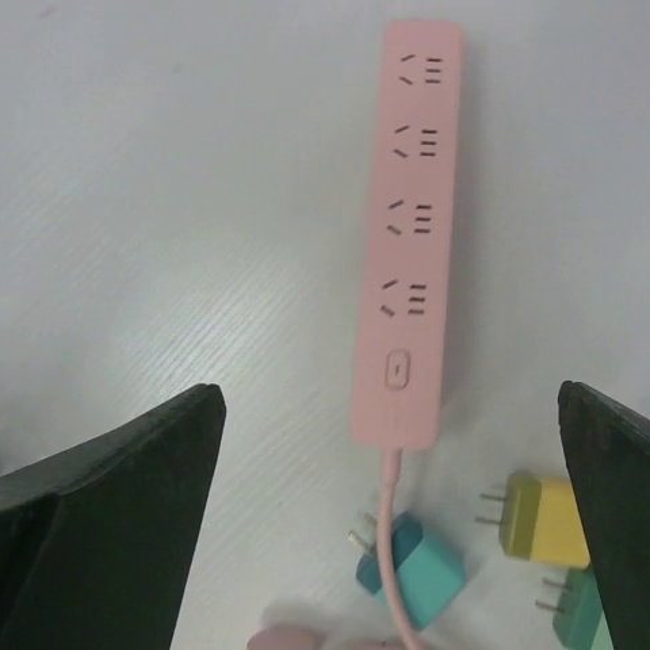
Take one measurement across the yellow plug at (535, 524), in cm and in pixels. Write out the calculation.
Actual size ≈ 4.3 cm
Edges: (530, 561), (542, 478)
Size in the image = √((542 - 530)² + (561 - 478)²) = 84 px
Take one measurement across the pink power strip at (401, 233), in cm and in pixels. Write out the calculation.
Actual size ≈ 4.2 cm
Edges: (367, 231), (449, 237)
Size in the image = √((449 - 367)² + (237 - 231)²) = 82 px
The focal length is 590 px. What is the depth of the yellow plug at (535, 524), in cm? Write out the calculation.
Distance from the camera = focal length × actual size / size in the image = 590 × 4.3 / 84 = 30.2 cm
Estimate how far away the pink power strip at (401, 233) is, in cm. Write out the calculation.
Distance from the camera = focal length × actual size / size in the image = 590 × 4.2 / 82 = 30.2 cm
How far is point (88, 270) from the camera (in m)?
0.344
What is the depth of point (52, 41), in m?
0.352
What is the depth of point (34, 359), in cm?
34.3
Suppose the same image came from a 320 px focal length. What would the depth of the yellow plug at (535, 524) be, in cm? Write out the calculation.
Distance from the camera = focal length × actual size / size in the image = 320 × 4.3 / 84 = 16.4 cm
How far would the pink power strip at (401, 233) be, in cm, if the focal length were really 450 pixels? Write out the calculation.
Distance from the camera = focal length × actual size / size in the image = 450 × 4.2 / 82 = 23.0 cm
